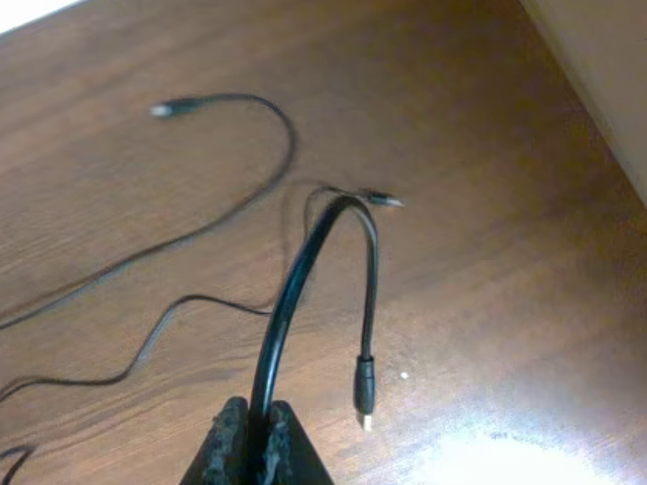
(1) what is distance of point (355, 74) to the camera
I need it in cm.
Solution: Around 51.1 cm
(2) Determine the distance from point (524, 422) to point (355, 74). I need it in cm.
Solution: Around 36.2 cm
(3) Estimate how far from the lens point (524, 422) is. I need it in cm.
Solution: Around 46.3 cm
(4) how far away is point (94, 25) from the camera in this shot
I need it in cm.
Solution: Around 49.9 cm
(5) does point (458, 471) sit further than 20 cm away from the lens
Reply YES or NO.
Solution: YES
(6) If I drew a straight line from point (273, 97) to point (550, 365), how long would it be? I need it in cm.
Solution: Around 36.1 cm
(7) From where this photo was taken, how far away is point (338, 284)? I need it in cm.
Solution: Around 47.1 cm
